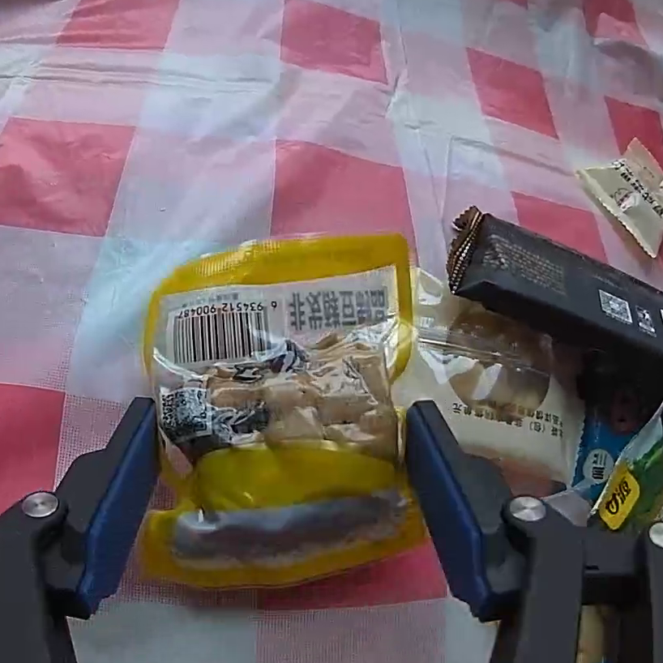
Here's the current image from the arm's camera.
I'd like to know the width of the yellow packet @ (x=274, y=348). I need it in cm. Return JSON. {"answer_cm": 5.3}
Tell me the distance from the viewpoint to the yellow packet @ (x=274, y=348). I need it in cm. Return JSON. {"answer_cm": 11.0}
